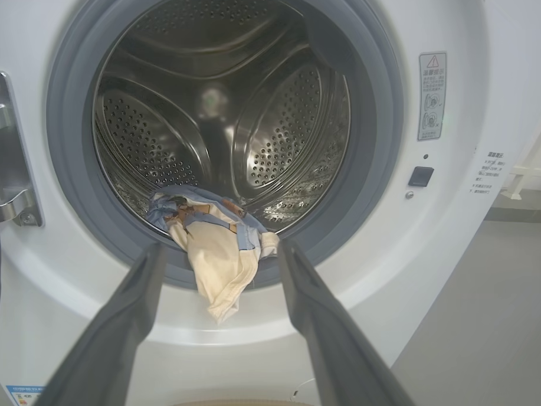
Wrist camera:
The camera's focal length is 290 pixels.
farther from camera (the spot at (455,21) vs the spot at (53,63)): spot at (455,21)
depth of the spot at (521,11) (centimetres): 26.3
the spot at (82,305) or the spot at (81,134) nearer camera: spot at (81,134)
the spot at (23,112) depth estimate (centimetres): 21.5
the spot at (439,393) distance from lens (centimetres): 62.6
